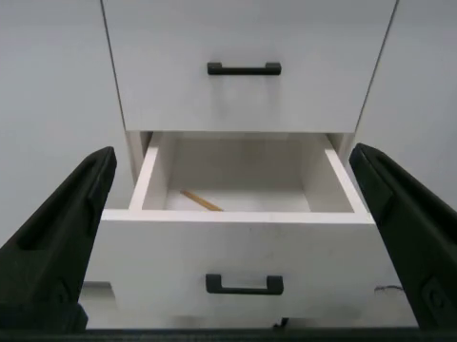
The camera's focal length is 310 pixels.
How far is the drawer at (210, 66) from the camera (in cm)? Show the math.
Actual size ~ 37.7 cm
Endpoints: (114, 66), (374, 66)
Size in the image = 374 - 114 = 260 px
Distance = focal length * actual size / size in the image = 310 * 37.7 / 260 = 45.0 cm
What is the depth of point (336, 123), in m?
0.501
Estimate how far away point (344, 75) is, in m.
0.454
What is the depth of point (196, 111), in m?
0.488
